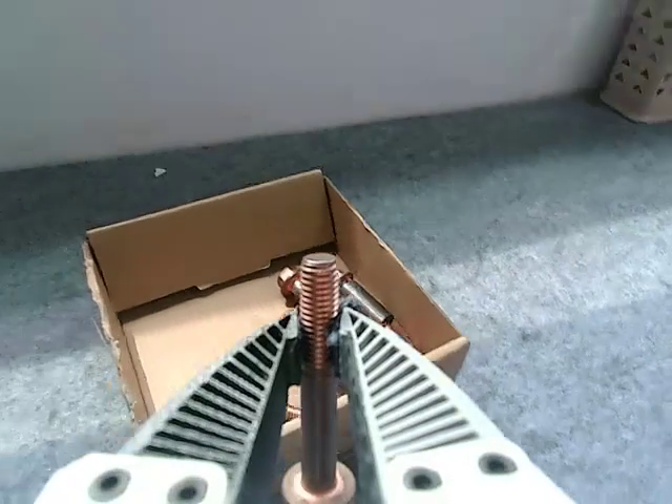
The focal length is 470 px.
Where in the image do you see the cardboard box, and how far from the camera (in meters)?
(211, 225), 0.287 meters

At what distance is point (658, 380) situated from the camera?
11.32 inches

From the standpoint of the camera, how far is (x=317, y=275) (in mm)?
116

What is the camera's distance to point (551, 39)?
0.499 metres

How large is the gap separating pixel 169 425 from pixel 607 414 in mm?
266

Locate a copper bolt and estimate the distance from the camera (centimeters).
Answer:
[317, 348], 11.9 centimeters

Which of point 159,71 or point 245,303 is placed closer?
point 245,303

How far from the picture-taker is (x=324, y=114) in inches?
17.95

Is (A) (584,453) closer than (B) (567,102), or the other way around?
(A) (584,453)

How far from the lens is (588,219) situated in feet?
1.299

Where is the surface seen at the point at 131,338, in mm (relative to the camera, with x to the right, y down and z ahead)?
(-120, 51, 280)

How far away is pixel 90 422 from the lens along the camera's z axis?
0.805 feet

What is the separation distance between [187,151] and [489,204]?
0.268m

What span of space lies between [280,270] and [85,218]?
15.5 cm

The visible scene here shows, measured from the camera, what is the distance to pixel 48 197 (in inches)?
14.48

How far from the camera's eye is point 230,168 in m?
0.411

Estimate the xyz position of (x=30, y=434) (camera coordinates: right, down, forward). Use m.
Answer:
(-0.154, 0.092, 0.239)

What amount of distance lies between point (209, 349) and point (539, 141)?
1.264ft

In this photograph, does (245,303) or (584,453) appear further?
(245,303)
